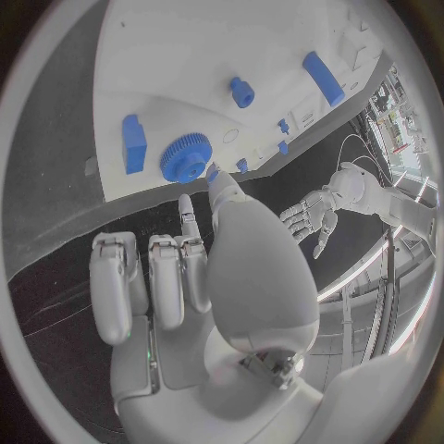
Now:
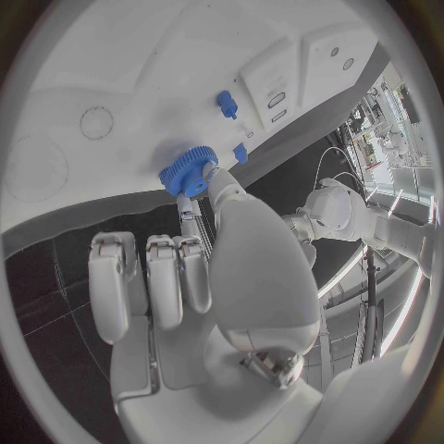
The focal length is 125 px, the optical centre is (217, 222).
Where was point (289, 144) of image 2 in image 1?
[316, 134]
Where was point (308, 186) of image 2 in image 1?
[336, 168]
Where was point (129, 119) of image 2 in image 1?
[241, 134]
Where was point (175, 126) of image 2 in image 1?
[255, 136]
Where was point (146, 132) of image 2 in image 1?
[243, 140]
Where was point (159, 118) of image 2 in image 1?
[251, 134]
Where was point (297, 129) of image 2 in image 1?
[322, 124]
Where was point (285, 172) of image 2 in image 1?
[314, 155]
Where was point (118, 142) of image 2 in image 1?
[231, 145]
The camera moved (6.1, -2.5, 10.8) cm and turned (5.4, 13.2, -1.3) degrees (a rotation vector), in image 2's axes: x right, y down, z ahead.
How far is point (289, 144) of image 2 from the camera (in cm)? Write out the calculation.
In image 1: (316, 134)
Lens distortion: too large to triangulate
Depth by eye ≈ 32.3 cm
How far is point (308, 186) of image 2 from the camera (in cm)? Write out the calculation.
In image 1: (336, 168)
Lens distortion: too large to triangulate
Depth by eye ≈ 77.7 cm
